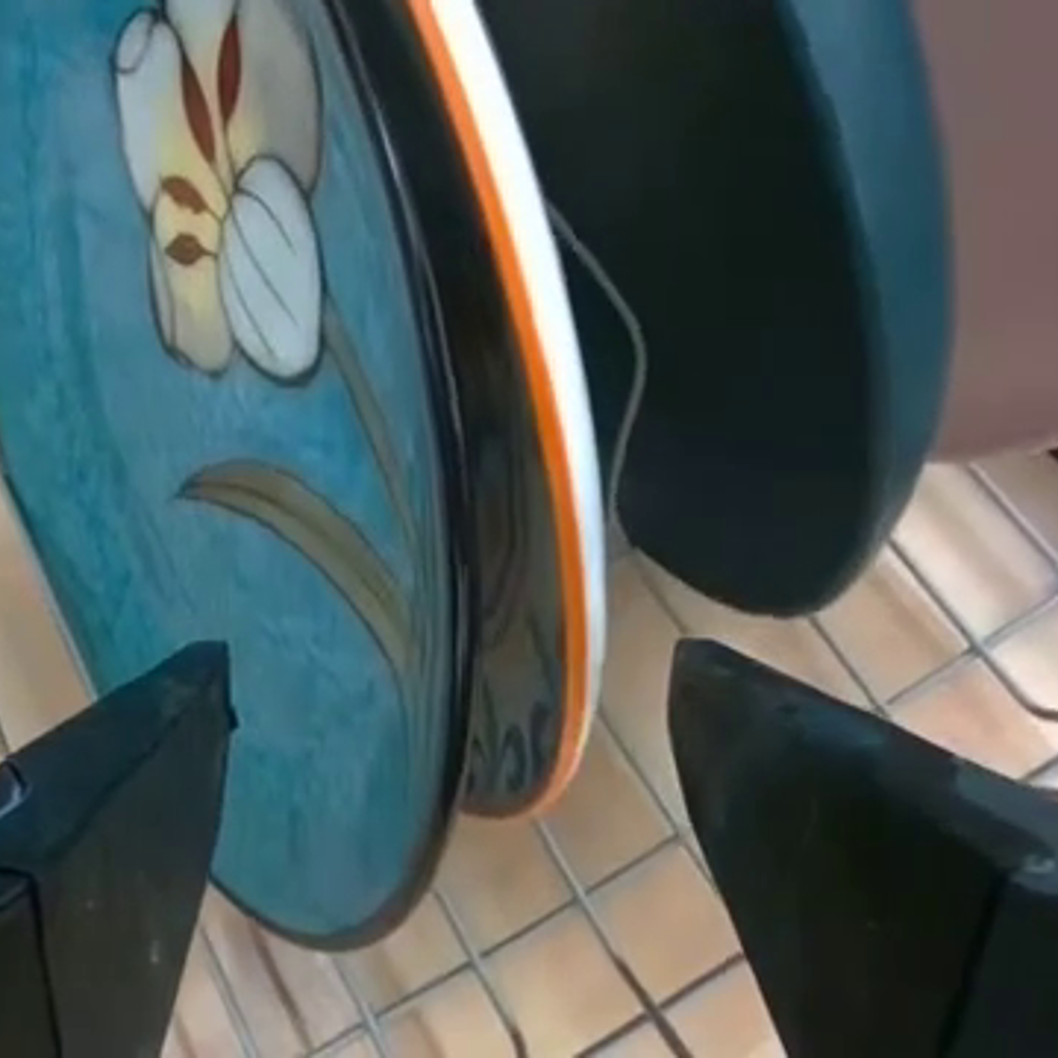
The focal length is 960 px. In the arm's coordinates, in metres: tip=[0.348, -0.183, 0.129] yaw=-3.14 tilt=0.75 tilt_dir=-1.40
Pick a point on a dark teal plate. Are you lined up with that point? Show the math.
Dark teal plate: pixel (216, 380)
Going straight down, the gripper lands at: (490, 698)
Error right in the picture ~ -0.049 m
Error up in the picture ~ 0.064 m
Picture right, in the arm's axes = (cos(yaw), sin(yaw)) = (cos(-3.14), sin(-3.14)) = (-1.000, -0.002)
Picture up, in the arm's axes = (-sin(yaw), cos(yaw)) = (0.002, -1.000)
Move = error right * picture right + error up * picture up = -0.049 * (-1.000, -0.002) + 0.064 * (0.002, -1.000) = (0.049, -0.064) m
New position = tip + move = (0.348, -0.183) + (0.049, -0.064) = (0.397, -0.247) m
Length of the move = sqrt(0.049**2 + (-0.064)**2) = 0.081 m
Lined up (within 0.02 m)? 0.081 >= 0.02, so no
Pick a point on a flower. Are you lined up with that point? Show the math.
Flower: pixel (216, 74)
Going straight down, the gripper lands at: (490, 698)
Error right in the picture ~ -0.038 m
Error up in the picture ~ 0.093 m
Picture right, in the arm's axes = (cos(yaw), sin(yaw)) = (cos(-3.14), sin(-3.14)) = (-1.000, -0.002)
Picture up, in the arm's axes = (-sin(yaw), cos(yaw)) = (0.002, -1.000)
Move = error right * picture right + error up * picture up = -0.038 * (-1.000, -0.002) + 0.093 * (0.002, -1.000) = (0.038, -0.093) m
New position = tip + move = (0.348, -0.183) + (0.038, -0.093) = (0.386, -0.276) m
Length of the move = sqrt(0.038**2 + (-0.093)**2) = 0.100 m
Lined up (within 0.02 m)? 0.100 >= 0.02, so no
